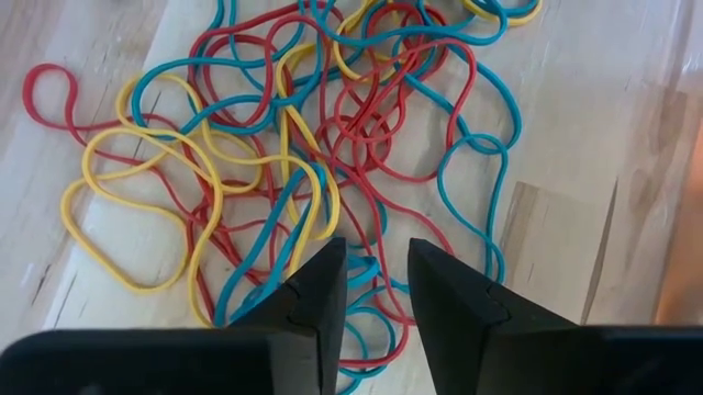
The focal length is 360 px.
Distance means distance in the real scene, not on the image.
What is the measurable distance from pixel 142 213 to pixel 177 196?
0.056 ft

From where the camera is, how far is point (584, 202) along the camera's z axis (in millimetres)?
159

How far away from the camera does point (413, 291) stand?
100mm

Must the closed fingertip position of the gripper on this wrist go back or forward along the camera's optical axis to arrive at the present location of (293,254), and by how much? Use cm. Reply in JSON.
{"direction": "forward", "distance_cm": 3.0}

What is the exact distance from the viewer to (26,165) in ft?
0.511

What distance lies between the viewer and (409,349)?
0.152 metres

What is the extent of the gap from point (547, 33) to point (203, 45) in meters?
0.158

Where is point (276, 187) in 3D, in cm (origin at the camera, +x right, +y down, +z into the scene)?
(-3.2, -0.4, 15.5)

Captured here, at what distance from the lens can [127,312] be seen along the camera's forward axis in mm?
151

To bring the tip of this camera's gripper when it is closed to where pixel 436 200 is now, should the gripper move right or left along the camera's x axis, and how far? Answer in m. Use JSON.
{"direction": "right", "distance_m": 0.028}

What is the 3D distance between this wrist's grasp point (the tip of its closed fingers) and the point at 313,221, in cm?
3.9

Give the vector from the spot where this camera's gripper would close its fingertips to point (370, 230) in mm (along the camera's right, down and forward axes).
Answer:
(-1, -3, 46)

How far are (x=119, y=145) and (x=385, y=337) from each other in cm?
14.2

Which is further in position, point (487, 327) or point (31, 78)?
point (31, 78)

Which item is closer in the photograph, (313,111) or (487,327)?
(487,327)

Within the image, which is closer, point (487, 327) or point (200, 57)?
point (487, 327)

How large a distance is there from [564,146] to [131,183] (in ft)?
0.633

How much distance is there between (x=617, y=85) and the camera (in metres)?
0.164

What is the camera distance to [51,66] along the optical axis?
0.159 meters

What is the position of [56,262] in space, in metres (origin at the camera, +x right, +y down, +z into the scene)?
(-0.126, 0.029, 0.152)

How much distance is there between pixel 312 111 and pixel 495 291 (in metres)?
0.113

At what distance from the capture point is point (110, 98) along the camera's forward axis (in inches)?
6.26

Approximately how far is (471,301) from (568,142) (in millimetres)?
127

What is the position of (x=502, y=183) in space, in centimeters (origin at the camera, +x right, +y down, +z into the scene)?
(6.8, -0.5, 15.9)

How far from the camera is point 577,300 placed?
155 millimetres
